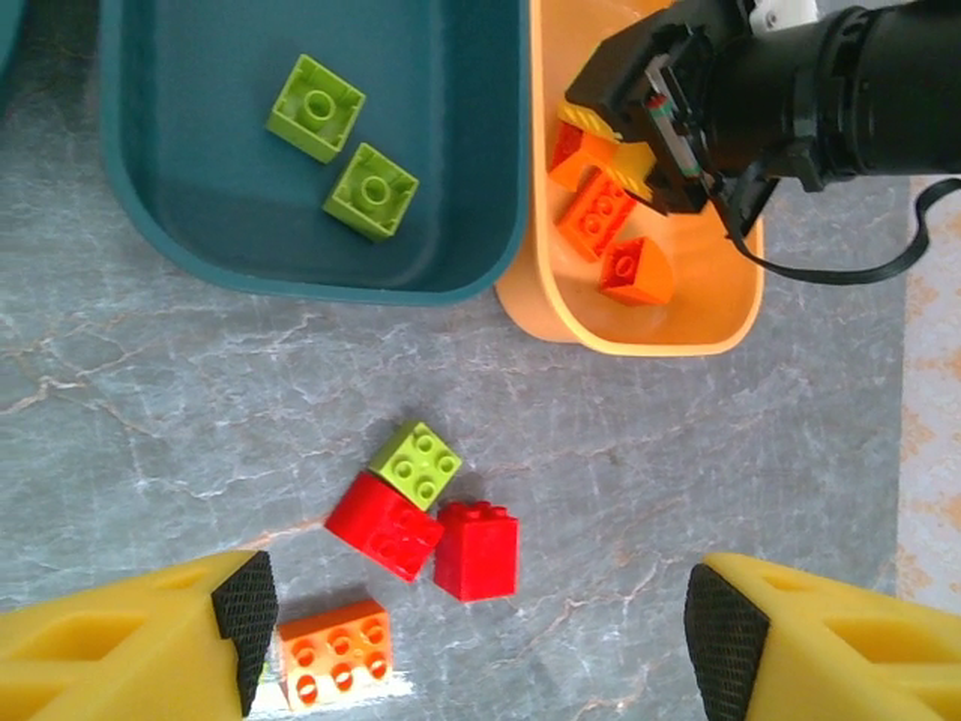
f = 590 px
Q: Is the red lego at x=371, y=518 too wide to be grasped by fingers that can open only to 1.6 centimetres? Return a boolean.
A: true
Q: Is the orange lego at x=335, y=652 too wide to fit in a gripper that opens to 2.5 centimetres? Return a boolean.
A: true
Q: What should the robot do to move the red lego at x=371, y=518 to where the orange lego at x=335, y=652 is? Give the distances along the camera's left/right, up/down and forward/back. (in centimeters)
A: left by 1.3 centimetres, then down by 5.5 centimetres, then back by 1.7 centimetres
